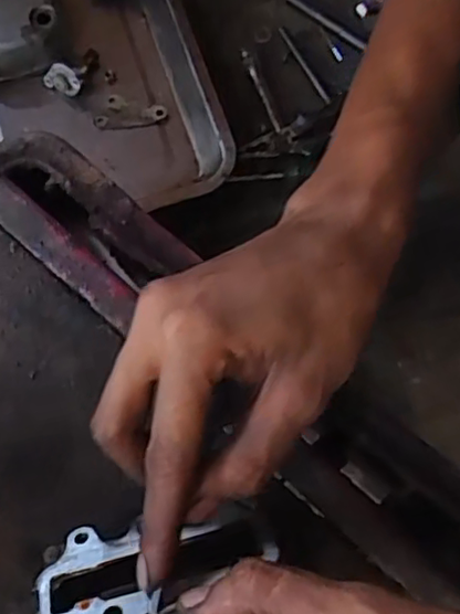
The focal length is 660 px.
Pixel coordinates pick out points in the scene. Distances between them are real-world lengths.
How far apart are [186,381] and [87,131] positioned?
19.03 inches

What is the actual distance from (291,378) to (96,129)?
0.482m

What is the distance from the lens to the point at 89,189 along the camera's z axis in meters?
0.385

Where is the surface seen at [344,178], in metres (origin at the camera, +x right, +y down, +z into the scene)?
(0.048, -0.057, 0.311)

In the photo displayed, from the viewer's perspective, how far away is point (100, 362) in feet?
1.109

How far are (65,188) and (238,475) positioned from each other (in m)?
0.207

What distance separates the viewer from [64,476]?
12.93 inches

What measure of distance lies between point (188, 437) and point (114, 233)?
0.170 m

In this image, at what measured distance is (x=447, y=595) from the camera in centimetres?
32.2

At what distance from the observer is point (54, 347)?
1.109 ft

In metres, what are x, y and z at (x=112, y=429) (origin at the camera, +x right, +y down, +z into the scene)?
(-0.047, 0.048, 0.257)

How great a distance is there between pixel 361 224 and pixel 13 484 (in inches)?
8.24

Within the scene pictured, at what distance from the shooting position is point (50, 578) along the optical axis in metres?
0.268

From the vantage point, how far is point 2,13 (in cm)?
62.6

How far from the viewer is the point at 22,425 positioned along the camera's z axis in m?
0.331

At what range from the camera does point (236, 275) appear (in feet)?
0.853

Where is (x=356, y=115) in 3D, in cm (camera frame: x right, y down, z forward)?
(6.0, -9.5, 34.8)

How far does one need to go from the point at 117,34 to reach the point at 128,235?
40.2cm
